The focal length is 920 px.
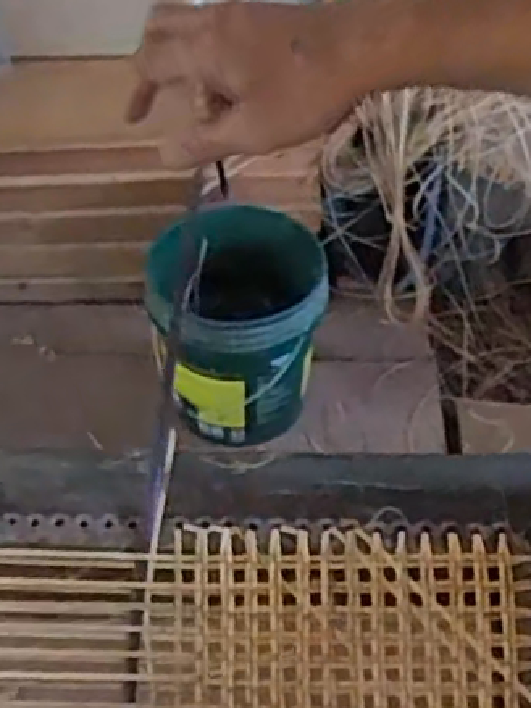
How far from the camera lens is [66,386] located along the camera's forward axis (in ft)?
5.17

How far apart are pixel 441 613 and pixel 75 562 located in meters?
0.18

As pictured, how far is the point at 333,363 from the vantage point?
170.0 cm

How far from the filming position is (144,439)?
1.58 meters

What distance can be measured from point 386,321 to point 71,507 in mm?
1311

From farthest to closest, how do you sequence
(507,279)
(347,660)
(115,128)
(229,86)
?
(507,279) > (115,128) > (229,86) > (347,660)

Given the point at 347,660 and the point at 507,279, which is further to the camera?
the point at 507,279

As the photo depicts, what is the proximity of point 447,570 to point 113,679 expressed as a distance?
0.573ft

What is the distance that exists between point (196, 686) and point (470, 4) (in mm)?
352

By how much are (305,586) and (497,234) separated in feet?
4.03

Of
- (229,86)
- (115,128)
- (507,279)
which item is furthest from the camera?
(507,279)

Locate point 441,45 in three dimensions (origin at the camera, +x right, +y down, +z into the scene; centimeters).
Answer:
(8.3, -14.5, 45.1)

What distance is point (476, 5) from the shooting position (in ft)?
1.47

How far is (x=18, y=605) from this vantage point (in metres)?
0.45

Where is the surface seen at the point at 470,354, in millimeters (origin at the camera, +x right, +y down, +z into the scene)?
(387, 3, 1757)

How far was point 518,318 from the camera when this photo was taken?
71.49 inches

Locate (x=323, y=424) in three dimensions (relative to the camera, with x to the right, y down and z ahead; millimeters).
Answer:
(98, 122, 1561)

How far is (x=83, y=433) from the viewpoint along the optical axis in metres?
1.56

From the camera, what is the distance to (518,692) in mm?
437

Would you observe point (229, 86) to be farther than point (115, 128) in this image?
No

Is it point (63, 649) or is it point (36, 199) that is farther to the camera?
point (36, 199)

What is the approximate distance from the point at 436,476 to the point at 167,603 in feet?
0.53

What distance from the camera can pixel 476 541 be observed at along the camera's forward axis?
0.46m
